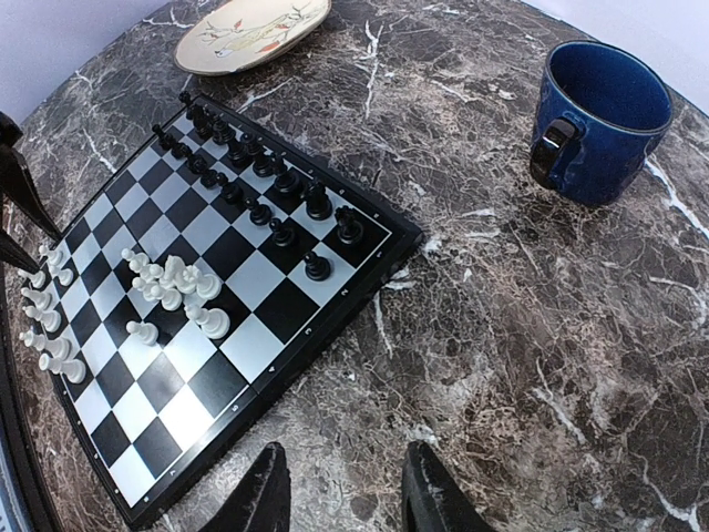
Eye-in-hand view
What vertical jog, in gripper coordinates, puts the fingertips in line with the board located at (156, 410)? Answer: The gripper's vertical error to the board located at (156, 410), expressed in its own frame, is 9.3 cm down.
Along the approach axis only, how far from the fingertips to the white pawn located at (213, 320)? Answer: Along where the gripper points, the separation between its tips and the white pawn located at (213, 320) is 12.6 cm.
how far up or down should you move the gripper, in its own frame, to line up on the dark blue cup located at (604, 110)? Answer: The gripper's vertical error to the dark blue cup located at (604, 110), expressed in its own frame, is 9.7 cm up.
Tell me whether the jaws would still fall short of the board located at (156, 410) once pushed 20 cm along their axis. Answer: No.
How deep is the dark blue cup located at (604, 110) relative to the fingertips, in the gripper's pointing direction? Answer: The gripper's remaining advance to be level with the dark blue cup located at (604, 110) is 19.0 cm.
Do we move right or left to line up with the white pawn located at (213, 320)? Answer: Relative to the end effector, the white pawn located at (213, 320) falls on the left.
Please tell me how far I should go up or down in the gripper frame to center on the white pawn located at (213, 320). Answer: The up/down move of the end effector in its own frame that lines it up with the white pawn located at (213, 320) is 4.0 cm down.
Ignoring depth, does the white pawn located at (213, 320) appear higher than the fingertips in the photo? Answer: Yes.
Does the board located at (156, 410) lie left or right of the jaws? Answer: The side of the gripper that the board located at (156, 410) is on is the left.
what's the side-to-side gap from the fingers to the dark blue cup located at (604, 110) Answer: The side-to-side move that centers the gripper on the dark blue cup located at (604, 110) is 19.4 cm to the right.
